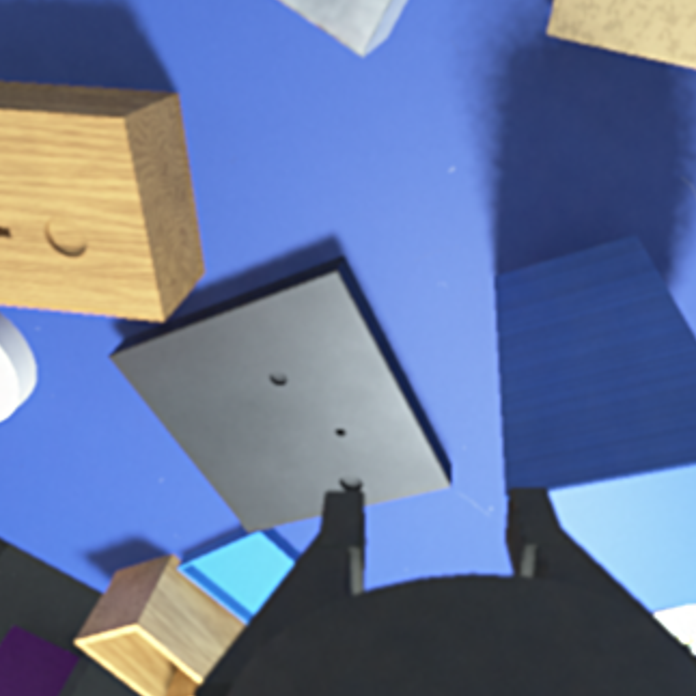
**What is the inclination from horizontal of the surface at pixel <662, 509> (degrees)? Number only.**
0

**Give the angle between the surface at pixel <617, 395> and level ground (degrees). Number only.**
90

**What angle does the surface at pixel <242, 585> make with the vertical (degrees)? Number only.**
90

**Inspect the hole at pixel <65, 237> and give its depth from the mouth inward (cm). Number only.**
0.4

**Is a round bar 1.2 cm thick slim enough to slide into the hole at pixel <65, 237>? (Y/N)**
Y.

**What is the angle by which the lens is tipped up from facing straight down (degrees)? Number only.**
35

